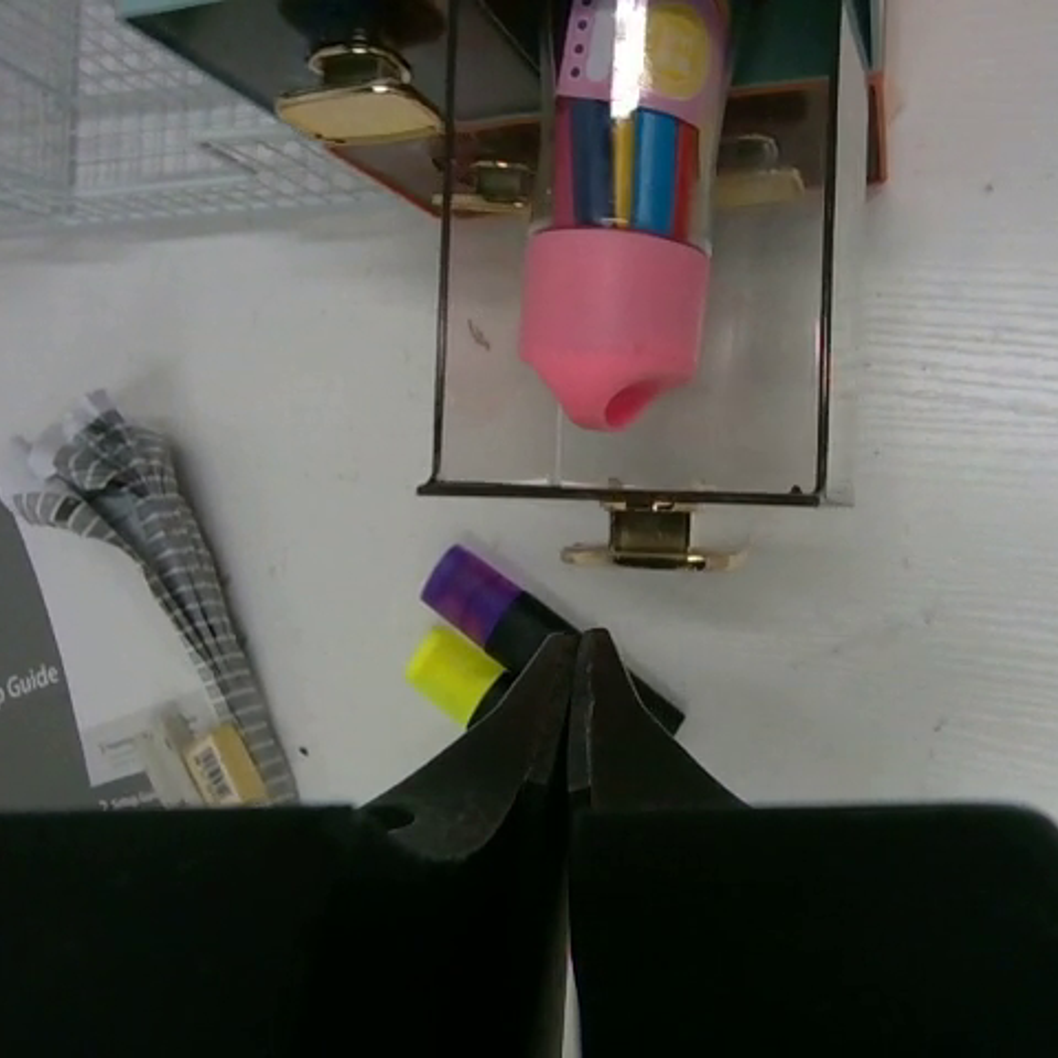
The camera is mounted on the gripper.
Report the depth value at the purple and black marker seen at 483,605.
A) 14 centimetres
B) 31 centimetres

B) 31 centimetres

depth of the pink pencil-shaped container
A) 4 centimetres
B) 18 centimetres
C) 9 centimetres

B) 18 centimetres

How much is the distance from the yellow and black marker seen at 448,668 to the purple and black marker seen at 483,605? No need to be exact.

3 centimetres.

